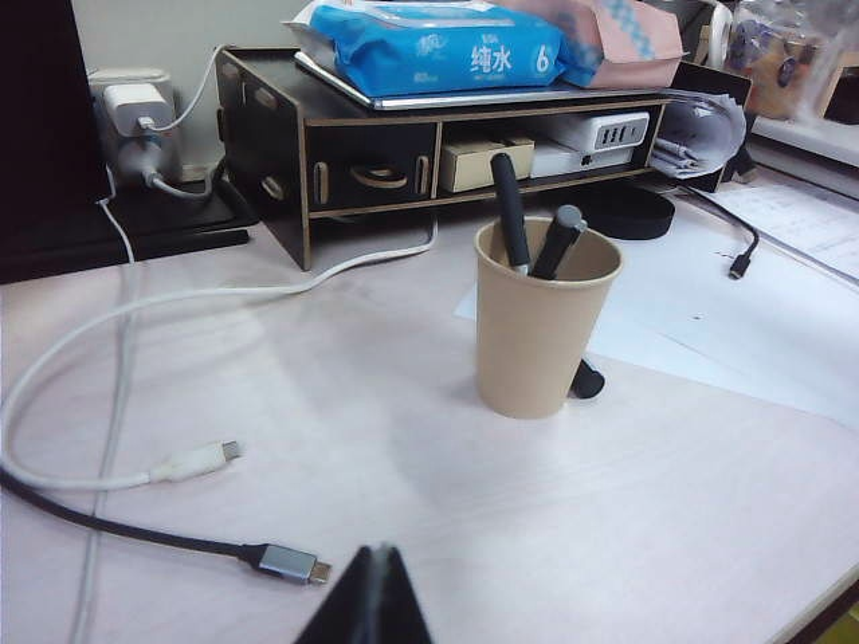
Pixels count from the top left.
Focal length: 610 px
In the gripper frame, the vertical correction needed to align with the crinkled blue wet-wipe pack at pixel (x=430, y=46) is 42 mm up.
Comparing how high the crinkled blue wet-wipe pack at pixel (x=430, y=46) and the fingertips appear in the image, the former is higher.
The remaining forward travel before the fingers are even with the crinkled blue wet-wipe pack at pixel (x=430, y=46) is 396 mm.
